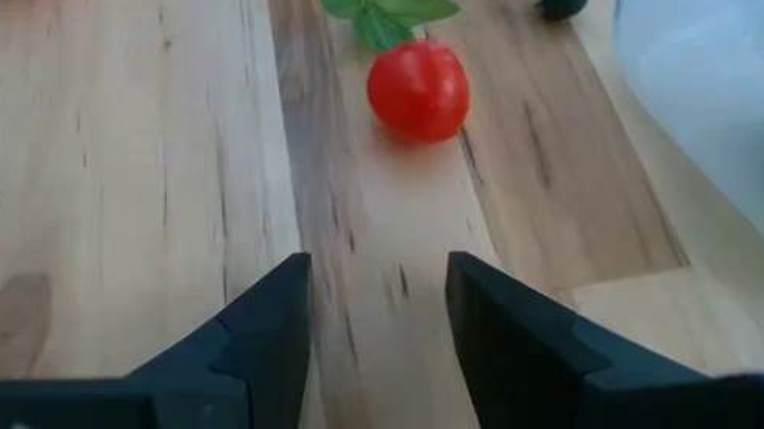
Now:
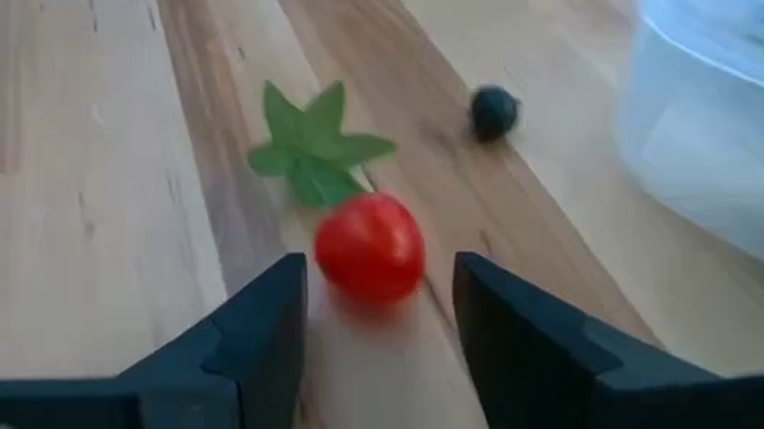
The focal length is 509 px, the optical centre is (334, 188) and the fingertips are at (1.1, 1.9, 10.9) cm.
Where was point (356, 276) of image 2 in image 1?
[401, 114]
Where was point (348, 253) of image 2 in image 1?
[397, 91]
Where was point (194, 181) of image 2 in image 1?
[265, 16]
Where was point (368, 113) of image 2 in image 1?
out of view
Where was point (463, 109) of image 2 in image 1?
out of view
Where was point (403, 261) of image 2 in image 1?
[446, 108]
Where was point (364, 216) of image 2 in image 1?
[417, 60]
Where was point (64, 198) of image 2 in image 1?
[147, 16]
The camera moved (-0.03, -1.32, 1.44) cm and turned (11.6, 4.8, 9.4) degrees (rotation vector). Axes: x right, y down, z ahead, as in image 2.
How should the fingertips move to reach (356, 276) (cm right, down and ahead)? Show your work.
Same point in image 1: (401, 114)
Lens distortion: small
Corrected for the turn = (401, 114) rotated by (-11.6, -4.8, -9.4) degrees = (353, 211)
Parallax in y = 211 - 276 = -65 px
Pixels from centre = 211 - 188 = 23 px
Depth = (focal length · move down - pixels from centre · move ahead) / parallax = (509 · (-1.32) - 23 · 1.44) / (-65) = (-671.88 - 33.12) / (-65) = -705 / (-65) = 10.8 cm
Right of the camera = (x - centre x) · depth / focal length = (356 - 334) · 10.8 / 509 = 0.5 cm
Down from the camera = (y - centre y) · depth / focal length = (276 - 188) · 10.8 / 509 = 1.9 cm
From the fingertips = (right, down, depth) - fingertips = (0.5, 1.9, 10.8) - (1.1, 1.9, 10.9) = (-0.6, 0.0, -0.1) cm
Between the fingers? yes
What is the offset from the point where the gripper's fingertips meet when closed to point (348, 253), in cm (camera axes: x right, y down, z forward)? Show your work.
Same point in image 1: (397, 91)
Lens distortion: small
Corrected for the turn = (397, 91) rotated by (-11.6, -4.8, -9.4) degrees = (345, 190)
Parallax in y = 190 - 253 = -63 px
Pixels from centre = 190 - 188 = 2 px
Depth = (focal length · move down - pixels from centre · move ahead) / parallax = (509 · (-1.32) - 2 · 1.44) / (-63) = (-671.88 - 2.88) / (-63) = -674.76 / (-63) = 10.7 cm
Right of the camera = (x - centre x) · depth / focal length = (348 - 334) · 10.7 / 509 = 0.3 cm
Down from the camera = (y - centre y) · depth / focal length = (253 - 188) · 10.7 / 509 = 1.4 cm
From the fingertips = (right, down, depth) - fingertips = (0.3, 1.4, 10.7) - (1.1, 1.9, 10.9) = (-0.8, -0.5, -0.2) cm
Between the fingers? yes
